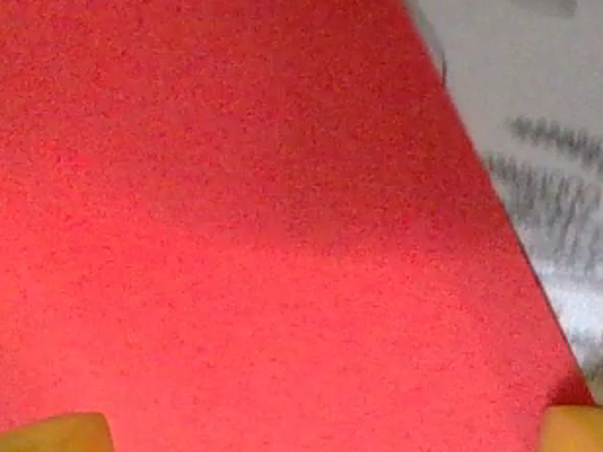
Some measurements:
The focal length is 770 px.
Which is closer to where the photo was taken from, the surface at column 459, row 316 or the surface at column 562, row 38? The surface at column 562, row 38
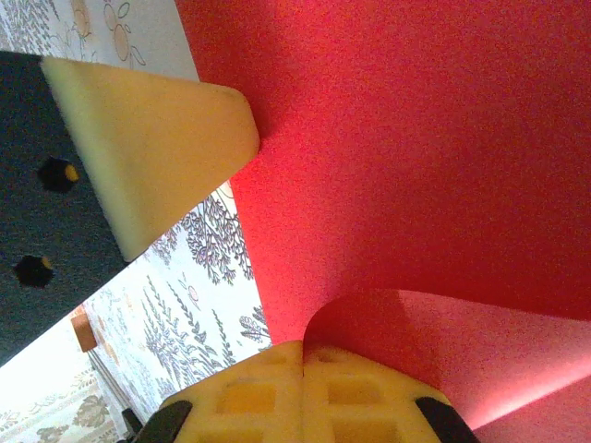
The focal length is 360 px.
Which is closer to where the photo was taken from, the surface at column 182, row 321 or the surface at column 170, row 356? The surface at column 182, row 321
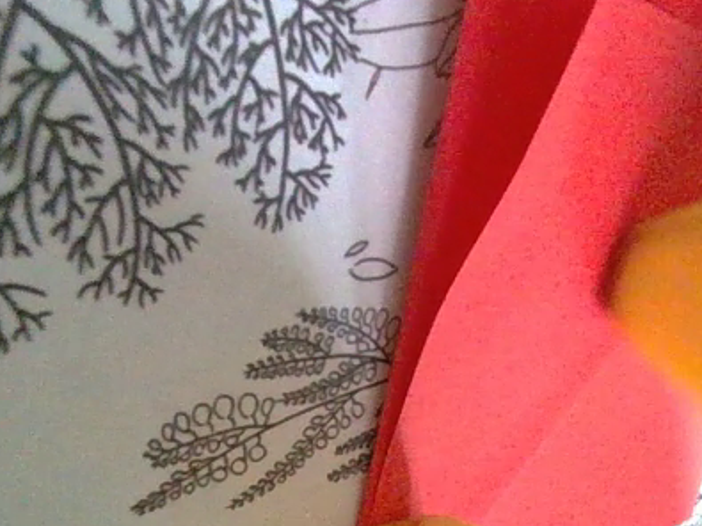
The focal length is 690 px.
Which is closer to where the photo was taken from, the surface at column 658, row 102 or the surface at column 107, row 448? The surface at column 107, row 448
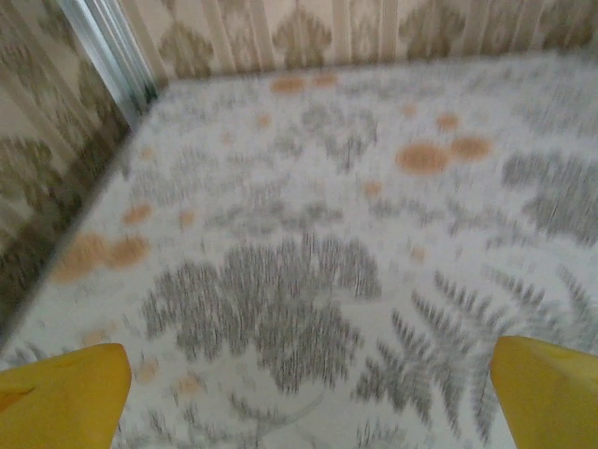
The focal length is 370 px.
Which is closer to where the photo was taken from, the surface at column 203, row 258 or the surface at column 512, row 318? The surface at column 512, row 318
